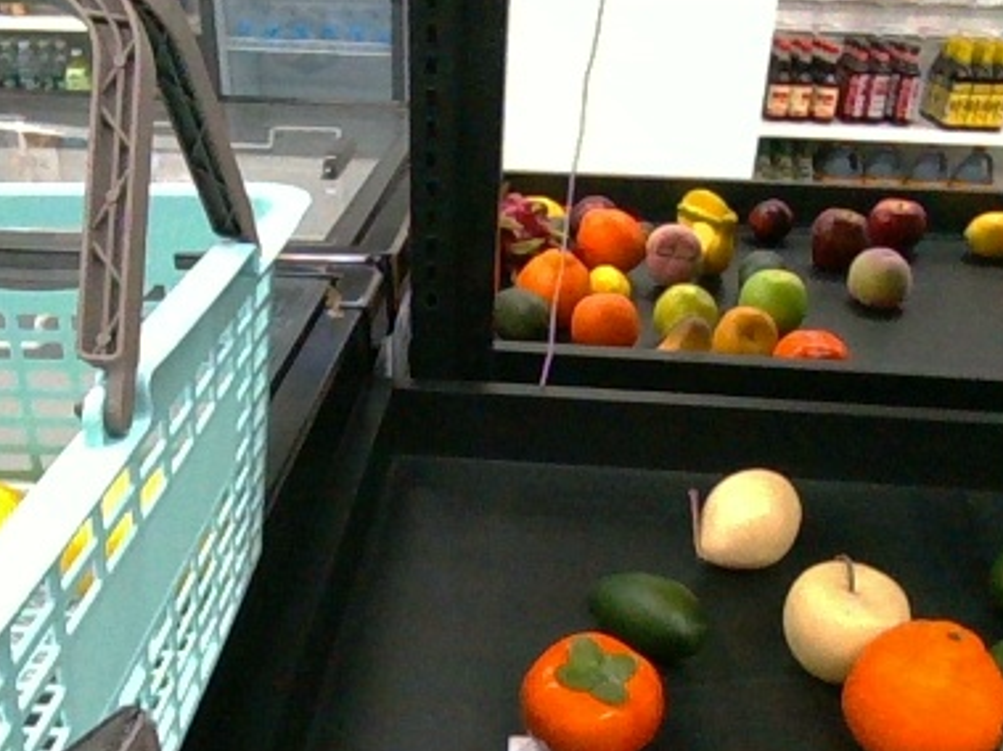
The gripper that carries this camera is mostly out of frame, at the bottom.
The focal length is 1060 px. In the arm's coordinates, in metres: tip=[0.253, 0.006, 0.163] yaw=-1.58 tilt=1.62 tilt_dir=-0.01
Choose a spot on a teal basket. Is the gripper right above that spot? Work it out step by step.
Teal basket: at (35, 649)
Going straight down, the gripper lands: below the image
Gap right in the image ≈ -0.120 m
Gap up in the image ≈ 0.147 m
Image right, in the arm's axes = (cos(yaw), sin(yaw)) = (cos(-1.58), sin(-1.58)) = (-0.009, -1.000)
Image up, in the arm's axes = (-sin(yaw), cos(yaw)) = (1.000, -0.009)
Move = gap right × image right + gap up × image up = -0.120 × (-0.009, -1.000) + 0.147 × (1.000, -0.009) = (0.148, 0.119) m
New position = tip + move = (0.253, 0.006) + (0.148, 0.119) = (0.401, 0.125) m
Distance to move = √(0.148² + 0.119²) = 0.190 m
Lined up (within 0.02 m)? 0.190 ≥ 0.02, so no
